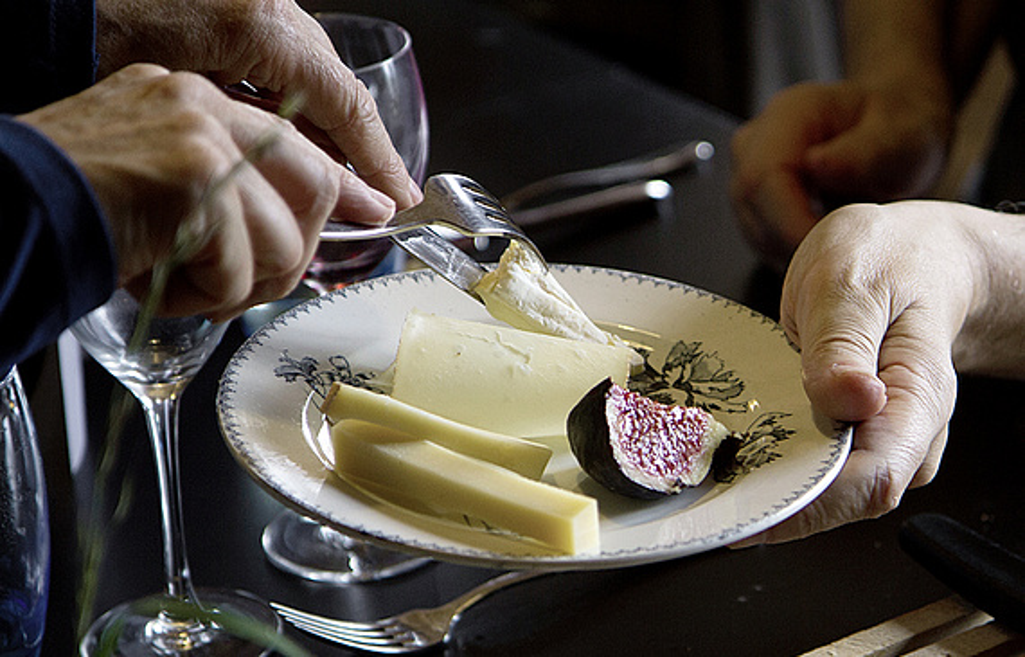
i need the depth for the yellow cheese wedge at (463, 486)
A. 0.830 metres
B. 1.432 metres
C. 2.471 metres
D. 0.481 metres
D
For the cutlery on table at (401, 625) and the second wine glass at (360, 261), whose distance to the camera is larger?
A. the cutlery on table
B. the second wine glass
B
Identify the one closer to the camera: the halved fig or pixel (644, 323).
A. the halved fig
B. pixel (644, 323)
A
